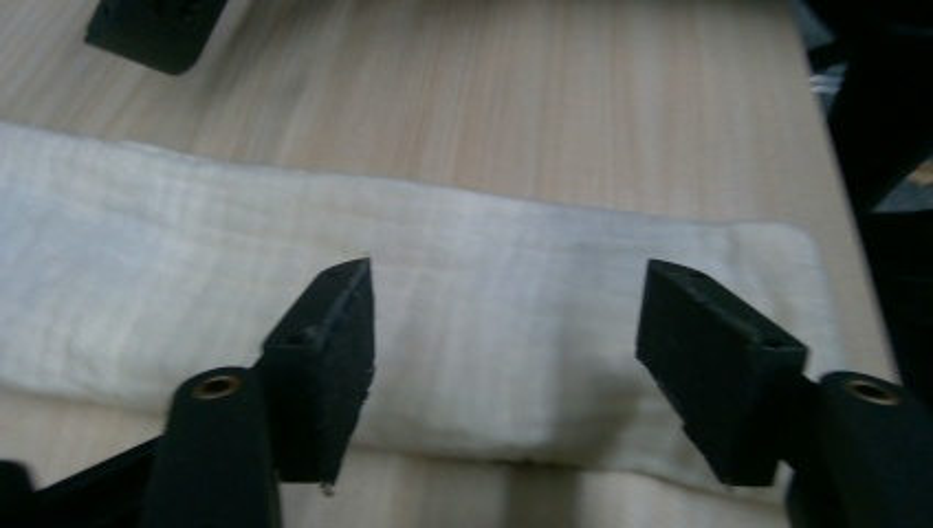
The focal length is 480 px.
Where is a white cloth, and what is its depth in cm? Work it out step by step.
Location: (166, 247)
Opposite edges: (397, 447), (431, 188)
Size in the image = sqrt((431 - 397)**2 + (447 - 188)**2) = 261 px
Real size ~ 8.1 cm
Depth = focal length * real size / size in the image = 480 * 8.1 / 261 = 14.9 cm
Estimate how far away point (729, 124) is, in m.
0.18
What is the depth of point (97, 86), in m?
0.18
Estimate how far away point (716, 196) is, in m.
0.16
